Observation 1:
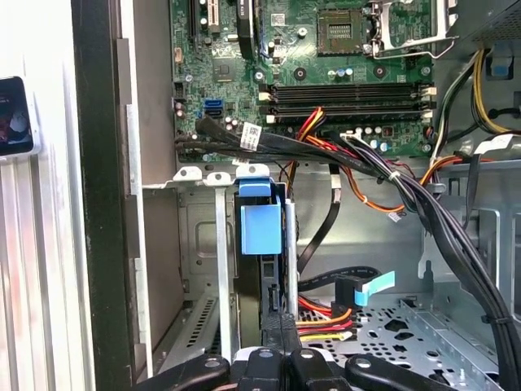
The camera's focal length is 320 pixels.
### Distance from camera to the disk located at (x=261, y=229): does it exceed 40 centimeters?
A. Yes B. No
B

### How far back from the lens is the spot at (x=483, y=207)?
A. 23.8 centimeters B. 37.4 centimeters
A

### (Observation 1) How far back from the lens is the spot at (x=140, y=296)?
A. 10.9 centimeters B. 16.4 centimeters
B

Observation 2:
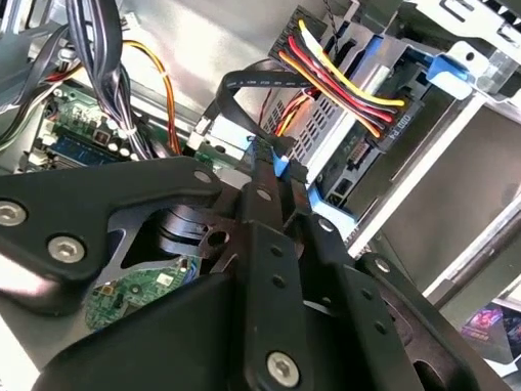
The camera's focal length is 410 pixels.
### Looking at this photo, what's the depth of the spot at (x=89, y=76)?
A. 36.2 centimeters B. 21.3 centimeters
B

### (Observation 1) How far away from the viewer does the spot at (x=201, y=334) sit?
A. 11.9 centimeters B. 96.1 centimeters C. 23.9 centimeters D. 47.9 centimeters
C

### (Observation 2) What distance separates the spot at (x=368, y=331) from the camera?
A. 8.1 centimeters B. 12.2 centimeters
A

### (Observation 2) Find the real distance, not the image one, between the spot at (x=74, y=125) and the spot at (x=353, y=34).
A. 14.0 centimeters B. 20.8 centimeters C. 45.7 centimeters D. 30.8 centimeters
B

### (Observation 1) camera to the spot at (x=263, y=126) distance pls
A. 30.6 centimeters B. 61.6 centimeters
A

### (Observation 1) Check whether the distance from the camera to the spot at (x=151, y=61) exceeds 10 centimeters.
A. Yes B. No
A

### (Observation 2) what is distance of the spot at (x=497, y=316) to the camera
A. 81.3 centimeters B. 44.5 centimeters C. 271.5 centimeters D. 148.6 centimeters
B

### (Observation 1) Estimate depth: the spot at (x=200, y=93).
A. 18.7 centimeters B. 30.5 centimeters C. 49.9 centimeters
B

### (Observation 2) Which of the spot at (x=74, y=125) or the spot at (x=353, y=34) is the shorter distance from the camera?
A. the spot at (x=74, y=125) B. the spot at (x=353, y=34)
B

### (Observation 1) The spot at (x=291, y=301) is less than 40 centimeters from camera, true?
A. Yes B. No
A

